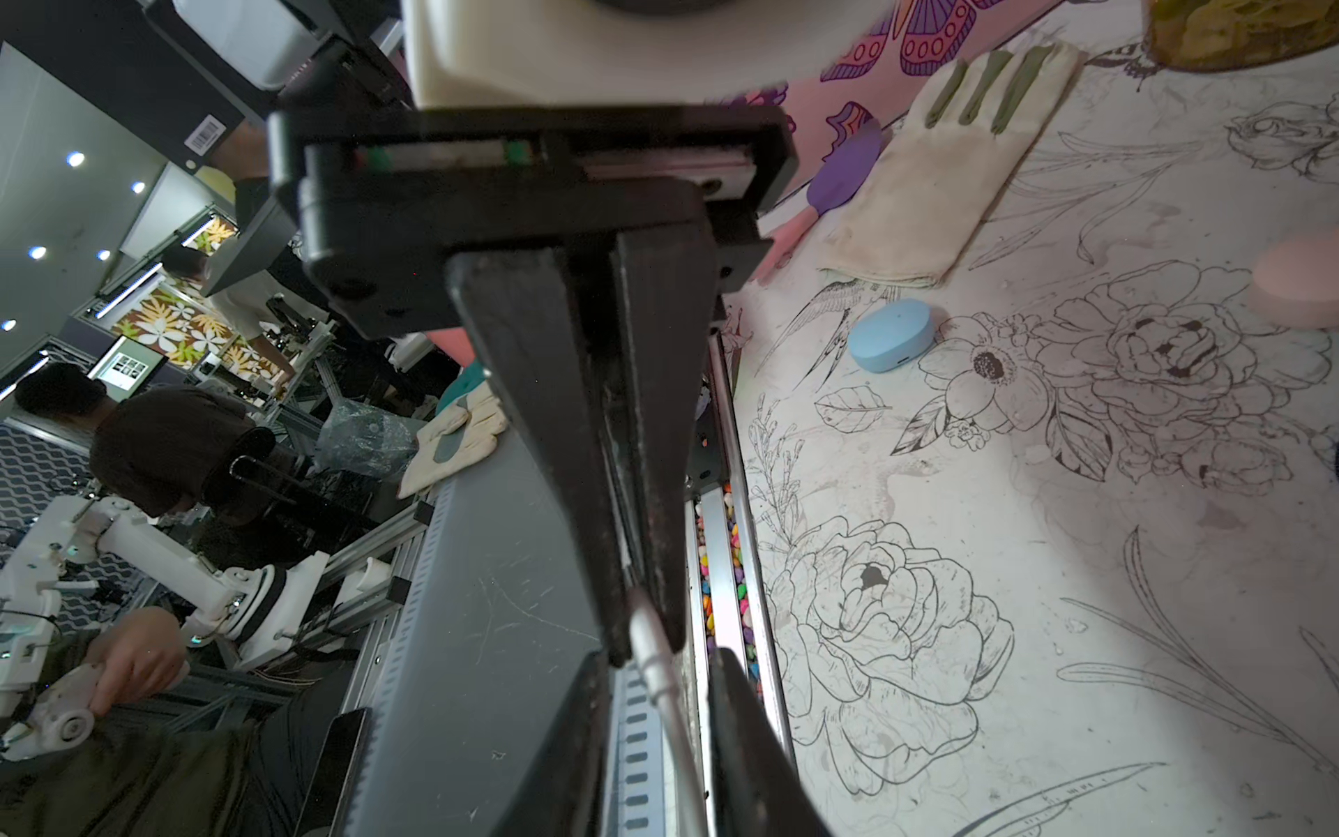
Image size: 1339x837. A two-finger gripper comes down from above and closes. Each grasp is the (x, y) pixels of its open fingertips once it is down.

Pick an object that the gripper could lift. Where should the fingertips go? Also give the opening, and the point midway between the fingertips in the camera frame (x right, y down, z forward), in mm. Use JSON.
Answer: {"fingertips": [[837, 365], [962, 332]], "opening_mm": 88, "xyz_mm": [180, -43, 357]}

